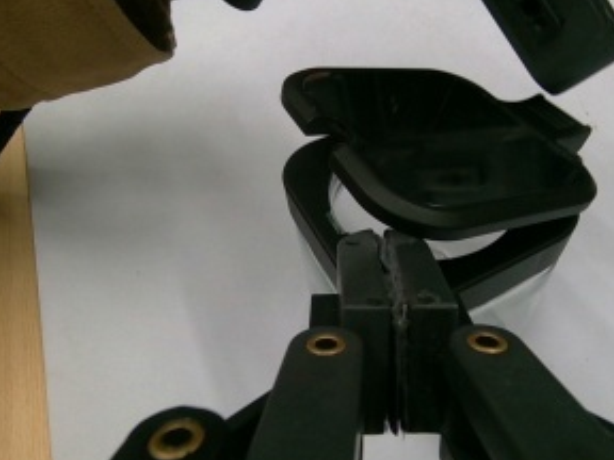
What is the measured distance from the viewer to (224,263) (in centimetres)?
23.1

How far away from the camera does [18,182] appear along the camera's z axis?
11.59 inches

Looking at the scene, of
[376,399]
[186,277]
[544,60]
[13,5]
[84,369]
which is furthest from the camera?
[186,277]

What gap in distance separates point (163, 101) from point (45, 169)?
8.6 cm

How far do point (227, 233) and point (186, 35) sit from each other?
0.223 m

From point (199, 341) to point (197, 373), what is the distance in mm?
15

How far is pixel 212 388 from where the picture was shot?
19.0cm

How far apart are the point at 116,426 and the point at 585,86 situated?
32.8cm

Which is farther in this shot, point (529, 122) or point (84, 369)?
point (84, 369)

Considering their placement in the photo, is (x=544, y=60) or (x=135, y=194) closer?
(x=544, y=60)

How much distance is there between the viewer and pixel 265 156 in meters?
0.279

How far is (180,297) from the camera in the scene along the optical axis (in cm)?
22.1

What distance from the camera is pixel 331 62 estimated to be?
13.40 inches

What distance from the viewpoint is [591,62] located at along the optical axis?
0.415 ft

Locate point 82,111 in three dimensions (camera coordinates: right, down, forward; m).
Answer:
(-0.154, -0.081, 0.330)

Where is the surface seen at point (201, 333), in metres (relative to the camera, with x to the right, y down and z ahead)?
(-0.046, 0.046, 0.207)

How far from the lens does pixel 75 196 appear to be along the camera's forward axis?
0.275m

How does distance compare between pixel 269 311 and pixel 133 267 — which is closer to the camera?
pixel 269 311

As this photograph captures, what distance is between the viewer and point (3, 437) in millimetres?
196

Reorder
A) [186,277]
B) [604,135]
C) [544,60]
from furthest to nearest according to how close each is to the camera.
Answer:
[604,135], [186,277], [544,60]

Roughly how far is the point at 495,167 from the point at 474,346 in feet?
0.298

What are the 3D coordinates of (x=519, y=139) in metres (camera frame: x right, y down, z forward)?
(0.067, -0.029, 0.143)

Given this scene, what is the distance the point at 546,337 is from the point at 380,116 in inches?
4.63
